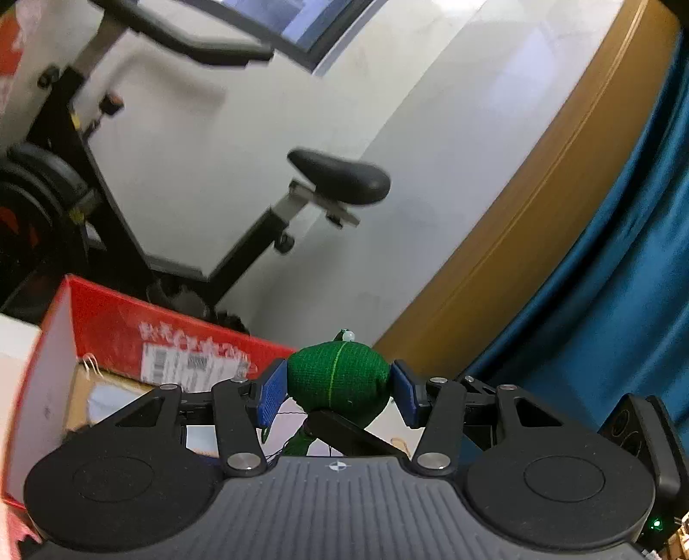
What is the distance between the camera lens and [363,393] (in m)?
0.139

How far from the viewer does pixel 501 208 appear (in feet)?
1.835

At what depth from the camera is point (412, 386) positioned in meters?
0.115

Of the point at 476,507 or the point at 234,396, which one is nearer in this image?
the point at 476,507

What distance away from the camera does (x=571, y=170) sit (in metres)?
0.512

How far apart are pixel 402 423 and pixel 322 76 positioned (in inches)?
37.10

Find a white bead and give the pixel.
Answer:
(348, 335)

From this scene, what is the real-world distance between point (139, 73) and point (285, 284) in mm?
861

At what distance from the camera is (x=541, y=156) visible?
0.504 metres

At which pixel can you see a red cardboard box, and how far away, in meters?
(129, 332), 0.289 meters

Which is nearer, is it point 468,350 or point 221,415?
point 221,415

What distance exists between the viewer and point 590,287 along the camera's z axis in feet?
2.133

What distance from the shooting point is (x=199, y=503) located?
1.76 inches

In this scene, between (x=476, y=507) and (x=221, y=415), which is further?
(x=221, y=415)

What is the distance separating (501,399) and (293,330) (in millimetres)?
958

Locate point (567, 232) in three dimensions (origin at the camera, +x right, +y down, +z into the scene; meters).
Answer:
(0.552, -0.142, 0.629)

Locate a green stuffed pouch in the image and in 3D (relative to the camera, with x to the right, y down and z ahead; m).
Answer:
(338, 384), at (0.000, 0.041, 0.140)

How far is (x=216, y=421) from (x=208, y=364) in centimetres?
30.4

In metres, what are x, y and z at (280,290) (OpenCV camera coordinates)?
(-0.216, -0.003, 1.159)

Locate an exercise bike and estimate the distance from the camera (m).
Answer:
(336,177), 0.661 m

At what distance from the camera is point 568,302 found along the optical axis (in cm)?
69.4
